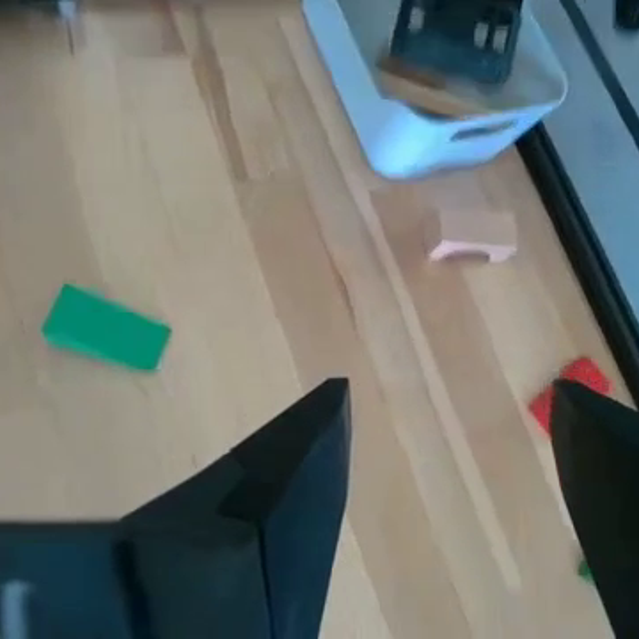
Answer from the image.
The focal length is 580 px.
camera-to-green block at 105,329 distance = 32.2 cm
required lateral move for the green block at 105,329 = left
